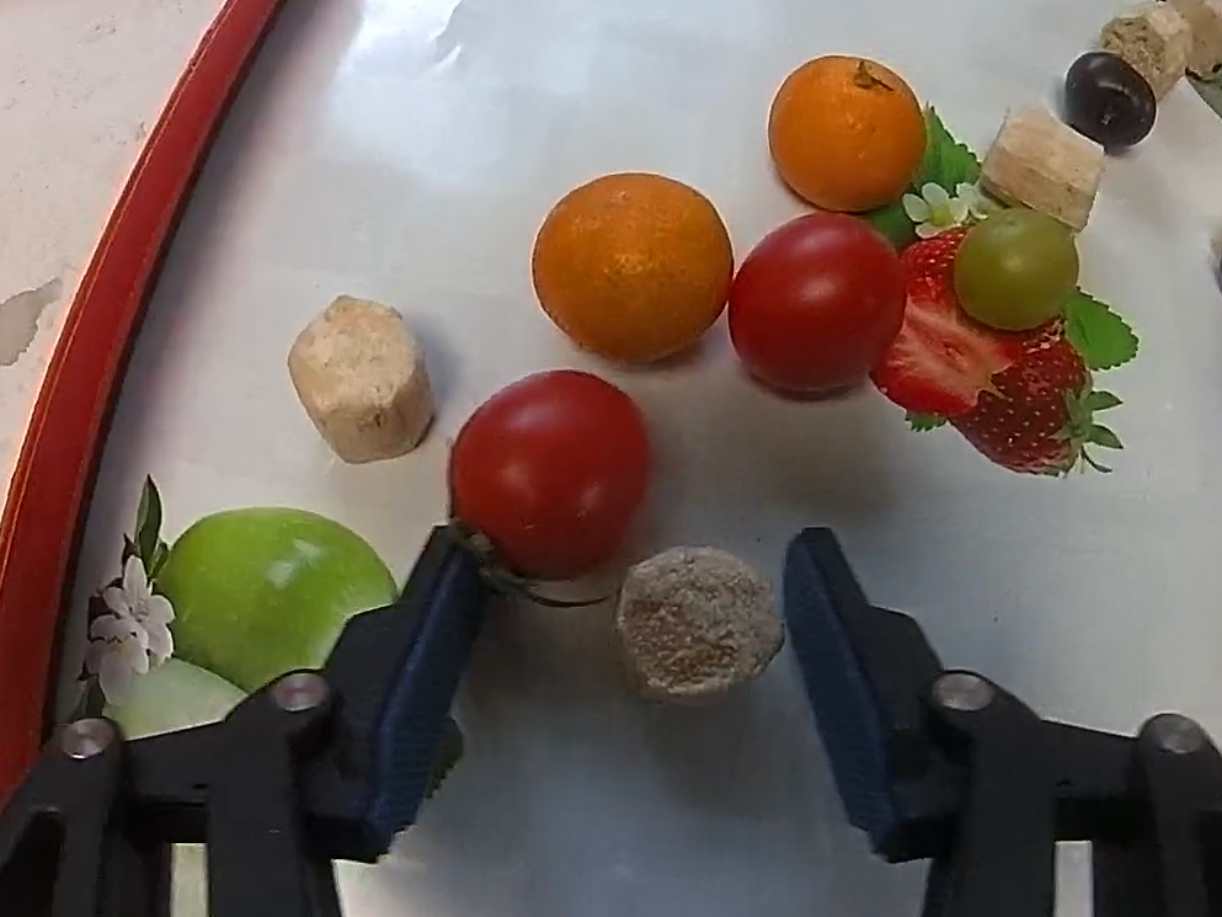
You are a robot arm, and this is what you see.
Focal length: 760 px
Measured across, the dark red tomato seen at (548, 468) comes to 3 cm.
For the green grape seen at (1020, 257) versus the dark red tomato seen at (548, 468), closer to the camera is the dark red tomato.
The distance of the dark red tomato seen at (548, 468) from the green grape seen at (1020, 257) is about 10 cm.
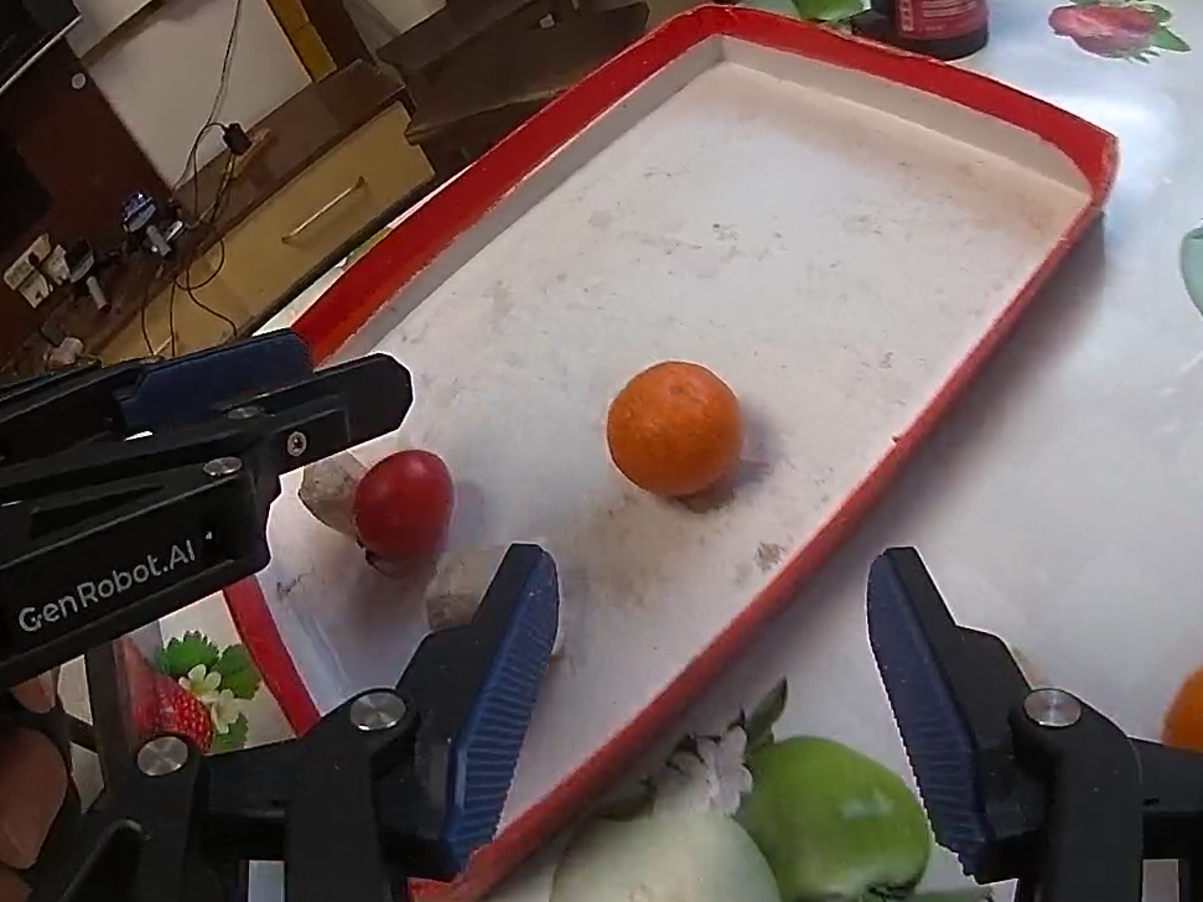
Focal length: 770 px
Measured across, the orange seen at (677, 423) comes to 4 cm.
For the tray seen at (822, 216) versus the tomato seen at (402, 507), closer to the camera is the tomato.
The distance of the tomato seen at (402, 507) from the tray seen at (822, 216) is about 17 cm.
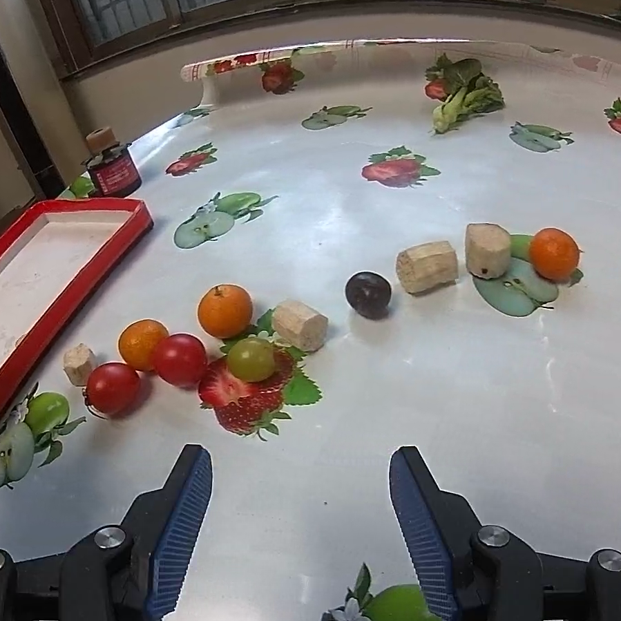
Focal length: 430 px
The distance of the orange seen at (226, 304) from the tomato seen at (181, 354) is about 4 cm.
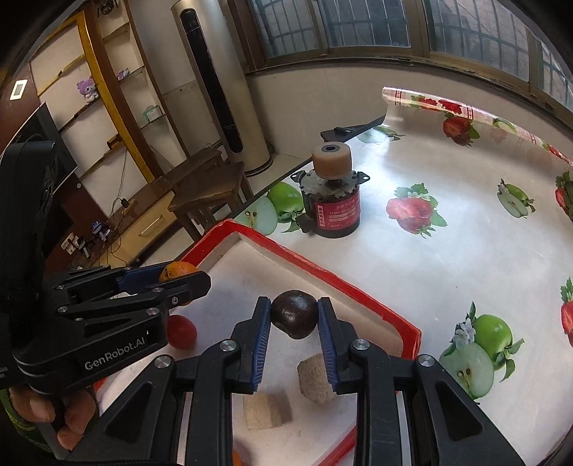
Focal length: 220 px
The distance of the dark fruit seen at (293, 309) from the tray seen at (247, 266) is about 11 cm.
